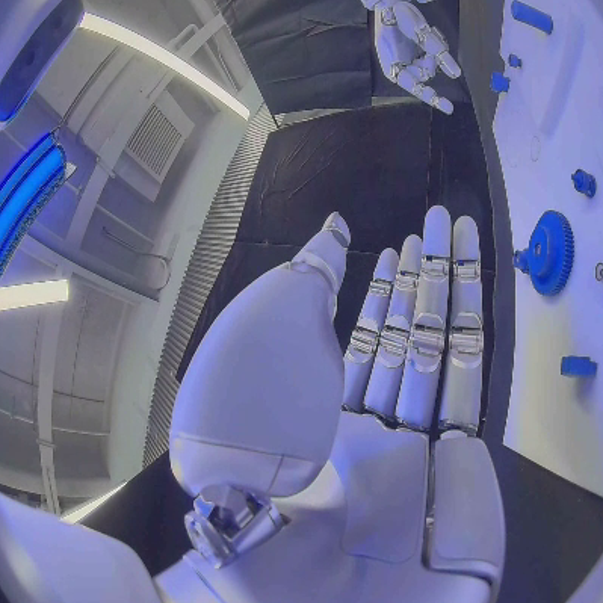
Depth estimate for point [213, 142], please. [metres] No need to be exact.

About 1.76 metres

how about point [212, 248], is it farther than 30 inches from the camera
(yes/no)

Yes

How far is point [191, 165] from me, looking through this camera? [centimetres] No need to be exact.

About 173 centimetres

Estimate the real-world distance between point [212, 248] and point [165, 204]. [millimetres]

About 837 millimetres

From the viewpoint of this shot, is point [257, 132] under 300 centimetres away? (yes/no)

Yes

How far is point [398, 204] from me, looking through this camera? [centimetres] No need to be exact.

About 70 centimetres

